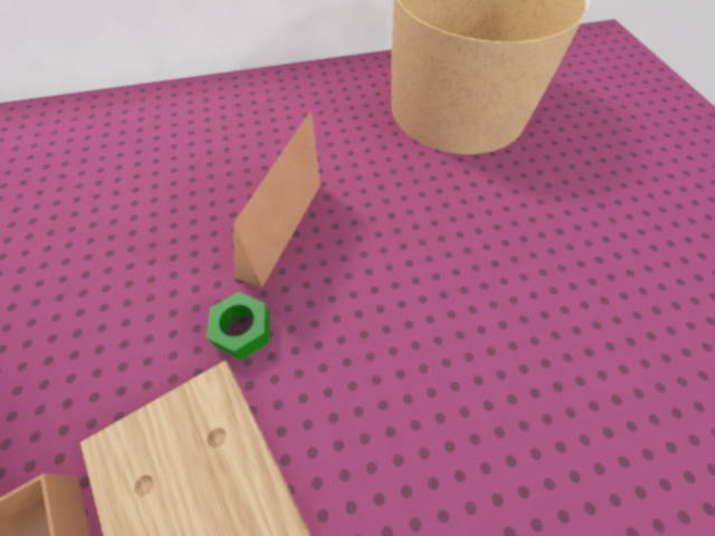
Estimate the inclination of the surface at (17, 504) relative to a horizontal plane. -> ~90 degrees
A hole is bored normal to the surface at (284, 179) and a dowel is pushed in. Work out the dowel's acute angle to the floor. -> ~0 degrees
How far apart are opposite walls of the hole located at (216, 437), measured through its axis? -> ~12mm
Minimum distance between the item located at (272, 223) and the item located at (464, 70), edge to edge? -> ~107mm
